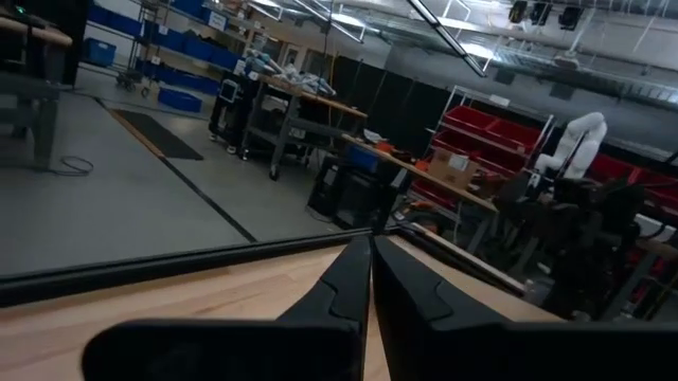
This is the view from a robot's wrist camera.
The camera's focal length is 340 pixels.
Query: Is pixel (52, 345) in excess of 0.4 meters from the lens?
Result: No.
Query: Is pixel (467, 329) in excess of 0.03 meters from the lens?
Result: Yes.
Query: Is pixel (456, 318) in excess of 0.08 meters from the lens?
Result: No.
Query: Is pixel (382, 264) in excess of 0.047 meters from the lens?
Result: Yes.
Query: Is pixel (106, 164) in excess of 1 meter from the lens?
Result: Yes.
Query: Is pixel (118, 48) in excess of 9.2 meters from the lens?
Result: No.
